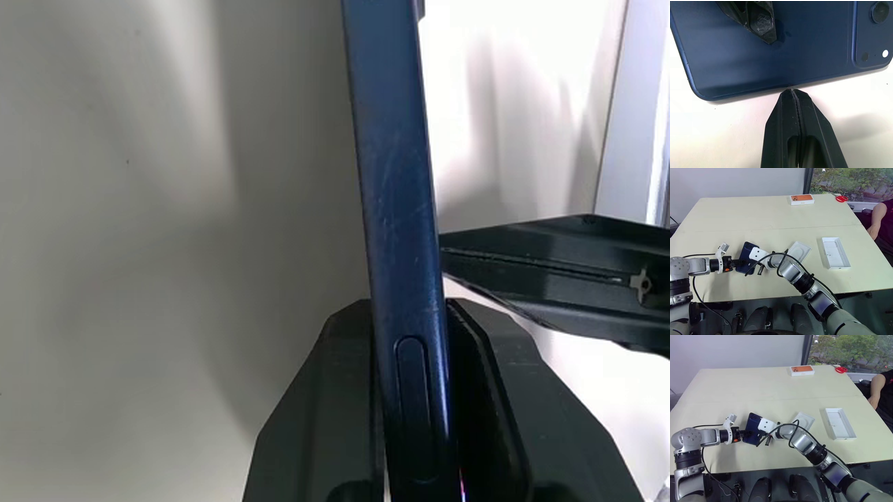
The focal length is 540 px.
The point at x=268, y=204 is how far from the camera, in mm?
109 mm

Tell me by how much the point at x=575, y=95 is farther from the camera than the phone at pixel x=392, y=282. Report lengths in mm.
145 mm

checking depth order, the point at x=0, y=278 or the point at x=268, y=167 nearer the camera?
The point at x=0, y=278

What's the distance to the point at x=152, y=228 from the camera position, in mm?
93 mm

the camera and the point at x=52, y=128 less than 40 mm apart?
No

